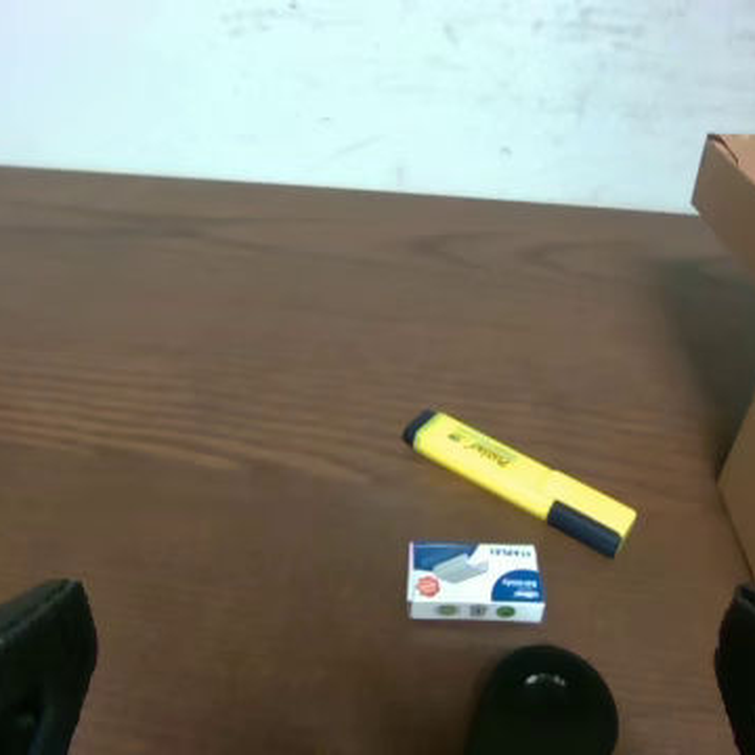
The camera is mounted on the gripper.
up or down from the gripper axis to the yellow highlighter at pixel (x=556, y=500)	down
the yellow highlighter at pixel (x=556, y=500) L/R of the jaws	right
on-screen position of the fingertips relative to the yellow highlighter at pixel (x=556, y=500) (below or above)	below
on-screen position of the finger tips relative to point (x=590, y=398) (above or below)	below
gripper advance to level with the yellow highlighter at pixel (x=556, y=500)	18.0 centimeters
